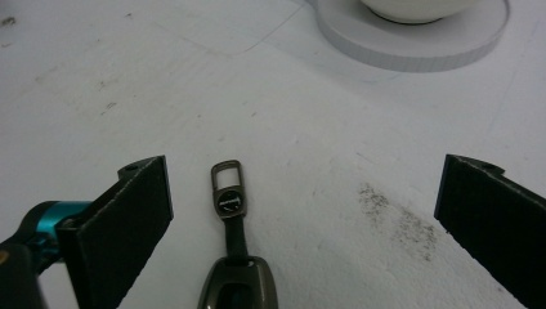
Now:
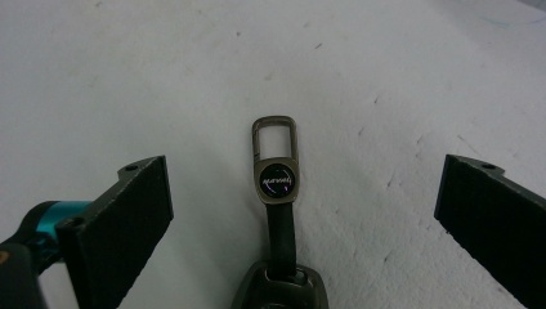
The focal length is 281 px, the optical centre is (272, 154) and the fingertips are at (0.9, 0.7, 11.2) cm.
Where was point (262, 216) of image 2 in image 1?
[221, 230]
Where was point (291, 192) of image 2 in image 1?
[241, 207]
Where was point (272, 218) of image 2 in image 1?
[228, 227]
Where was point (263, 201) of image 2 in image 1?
[221, 218]
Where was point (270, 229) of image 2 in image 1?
[226, 237]
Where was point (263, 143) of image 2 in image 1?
[219, 181]
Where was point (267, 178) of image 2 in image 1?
[222, 201]
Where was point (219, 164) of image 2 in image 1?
[189, 200]
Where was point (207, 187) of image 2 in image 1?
[181, 218]
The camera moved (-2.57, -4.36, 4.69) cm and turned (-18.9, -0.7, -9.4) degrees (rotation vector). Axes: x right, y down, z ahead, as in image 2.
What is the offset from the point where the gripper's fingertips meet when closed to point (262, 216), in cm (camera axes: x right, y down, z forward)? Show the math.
Match in image 1: (221, 230)
Lens distortion: small
Corrected for the turn = (221, 230) rotated by (18.9, 0.7, 9.4) degrees = (222, 127)
Shift in y = 127 - 216 = -89 px
Pixels from centre = 127 - 154 = -27 px
Depth = (focal length × move down - pixels from centre × move ahead) / shift = (281 × (-4.36) - (-27) × 4.69) / (-89) = (-1225.16 - (-126.63)) / (-89) = -1098.53 / (-89) = 12.3 cm
Right of the camera = (x - centre x) × depth / focal length = (262 - 272) × 12.3 / 281 = -0.4 cm
Down from the camera = (y - centre y) × depth / focal length = (216 - 154) × 12.3 / 281 = 2.7 cm
Offset = (right, down, depth) - fingertips = (-0.4, 2.7, 12.3) - (0.9, 0.7, 11.2) = (-1.3, 2.0, 1.1) cm
Would closing now pinch that exact spot? no
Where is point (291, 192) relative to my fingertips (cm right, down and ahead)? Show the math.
Match in image 1: (241, 207)
Lens distortion: small
Corrected for the turn = (241, 207) rotated by (18.9, 0.7, 9.4) degrees = (244, 108)
Shift in y = 108 - 192 = -84 px
Pixels from centre = 108 - 154 = -46 px
Depth = (focal length × move down - pixels from centre × move ahead) / shift = (281 × (-4.36) - (-46) × 4.69) / (-84) = (-1225.16 - (-215.74)) / (-84) = -1009.42 / (-84) = 12.0 cm
Right of the camera = (x - centre x) × depth / focal length = (291 - 272) × 12.0 / 281 = 0.8 cm
Down from the camera = (y - centre y) × depth / focal length = (192 - 154) × 12.0 / 281 = 1.6 cm
Offset = (right, down, depth) - fingertips = (0.8, 1.6, 12.0) - (0.9, 0.7, 11.2) = (-0.1, 0.9, 0.8) cm
Would closing now pinch that exact spot? maybe
